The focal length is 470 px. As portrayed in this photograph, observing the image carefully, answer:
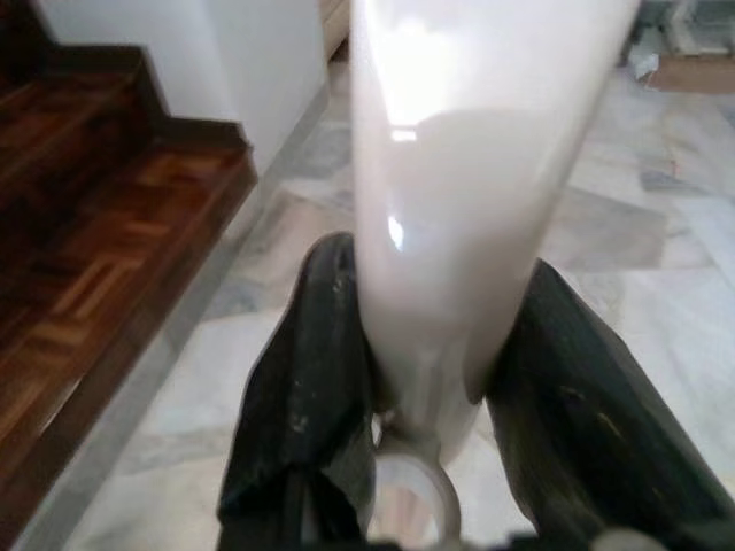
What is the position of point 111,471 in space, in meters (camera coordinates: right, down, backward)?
(-0.452, 0.352, -0.815)

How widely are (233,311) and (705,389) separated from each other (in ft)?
3.030

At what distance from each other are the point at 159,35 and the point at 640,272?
112.4cm

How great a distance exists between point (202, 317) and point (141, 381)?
0.193 metres

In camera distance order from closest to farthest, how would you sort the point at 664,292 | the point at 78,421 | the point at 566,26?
the point at 566,26, the point at 78,421, the point at 664,292

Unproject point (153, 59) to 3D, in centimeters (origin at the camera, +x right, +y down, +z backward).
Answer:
(-46.1, -45.3, -99.1)

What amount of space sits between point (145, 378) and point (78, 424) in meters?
0.138

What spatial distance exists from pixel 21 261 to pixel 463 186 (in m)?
1.031

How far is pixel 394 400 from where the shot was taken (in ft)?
0.228

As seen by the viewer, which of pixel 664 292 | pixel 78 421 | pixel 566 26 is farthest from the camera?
pixel 664 292

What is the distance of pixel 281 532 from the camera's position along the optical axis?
0.067m

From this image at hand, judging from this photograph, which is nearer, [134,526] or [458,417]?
[458,417]

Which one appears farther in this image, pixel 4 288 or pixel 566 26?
pixel 4 288

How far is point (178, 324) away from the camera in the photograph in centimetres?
93.9

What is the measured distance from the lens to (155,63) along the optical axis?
998 mm

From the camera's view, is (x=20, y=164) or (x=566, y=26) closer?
(x=566, y=26)

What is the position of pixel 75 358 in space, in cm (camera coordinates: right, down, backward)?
(-48.1, 14.4, -76.0)

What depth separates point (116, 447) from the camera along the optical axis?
82.1cm

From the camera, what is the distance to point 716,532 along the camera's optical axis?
2.97 inches

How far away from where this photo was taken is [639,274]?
39.60 inches

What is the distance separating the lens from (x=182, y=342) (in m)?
0.954

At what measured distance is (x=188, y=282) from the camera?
955mm
